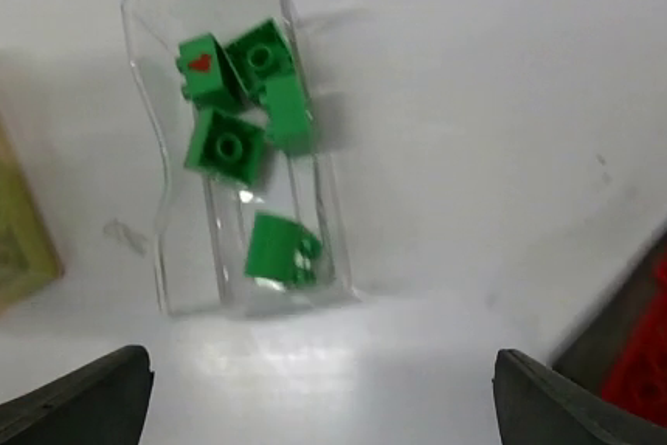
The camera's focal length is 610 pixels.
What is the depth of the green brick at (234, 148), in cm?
30.9
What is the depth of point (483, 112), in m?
0.318
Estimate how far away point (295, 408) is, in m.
0.318
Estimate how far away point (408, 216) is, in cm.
31.9
